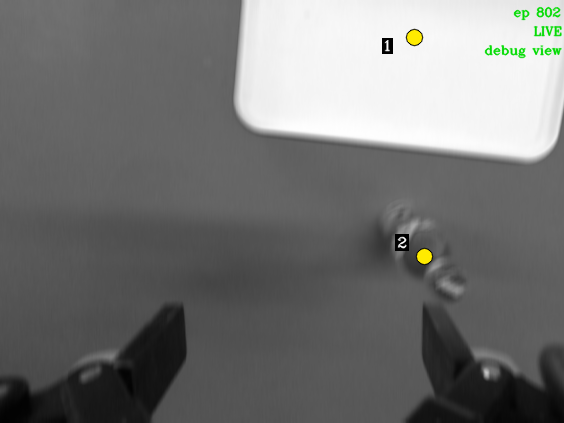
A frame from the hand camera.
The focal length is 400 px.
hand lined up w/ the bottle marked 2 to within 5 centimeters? no
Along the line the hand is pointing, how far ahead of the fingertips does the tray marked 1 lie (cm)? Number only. 33.0
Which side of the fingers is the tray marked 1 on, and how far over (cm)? right 11.1
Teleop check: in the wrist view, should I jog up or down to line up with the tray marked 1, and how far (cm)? up 16.8
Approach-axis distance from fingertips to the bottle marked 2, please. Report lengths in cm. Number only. 19.2
